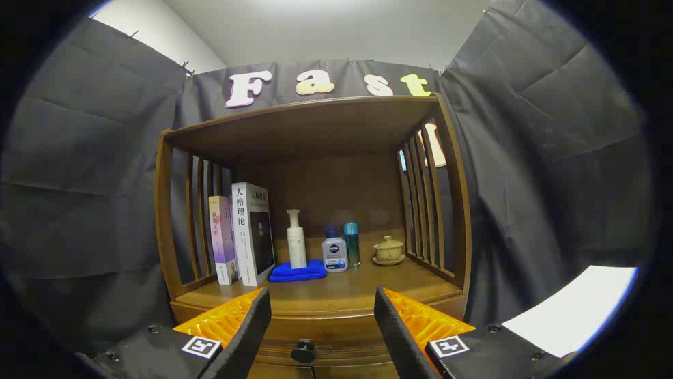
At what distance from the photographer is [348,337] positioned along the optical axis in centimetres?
27.8

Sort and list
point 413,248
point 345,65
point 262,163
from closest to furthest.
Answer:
point 413,248 → point 262,163 → point 345,65

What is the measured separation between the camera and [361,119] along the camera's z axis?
17.47 inches

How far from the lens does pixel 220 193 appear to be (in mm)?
584

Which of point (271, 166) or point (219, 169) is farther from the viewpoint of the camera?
point (271, 166)

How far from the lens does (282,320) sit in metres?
0.283

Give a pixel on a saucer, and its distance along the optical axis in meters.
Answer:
[388,262], 0.532 meters

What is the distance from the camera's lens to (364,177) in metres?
0.692

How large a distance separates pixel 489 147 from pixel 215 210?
132.6 centimetres

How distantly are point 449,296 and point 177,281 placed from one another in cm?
51.3

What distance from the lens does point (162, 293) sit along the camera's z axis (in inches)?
24.49

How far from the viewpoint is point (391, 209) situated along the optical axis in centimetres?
67.1

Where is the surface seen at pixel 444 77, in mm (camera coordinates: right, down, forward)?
(916, -1096, 1503)

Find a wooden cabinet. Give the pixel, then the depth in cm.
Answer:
(322, 358), 26.7 cm

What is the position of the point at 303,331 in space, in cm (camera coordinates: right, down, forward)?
(-5.0, 25.2, 27.9)

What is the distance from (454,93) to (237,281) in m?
1.849

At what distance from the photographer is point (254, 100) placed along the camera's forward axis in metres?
1.349

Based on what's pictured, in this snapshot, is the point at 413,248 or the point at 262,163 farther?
the point at 262,163

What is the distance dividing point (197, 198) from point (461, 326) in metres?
0.587
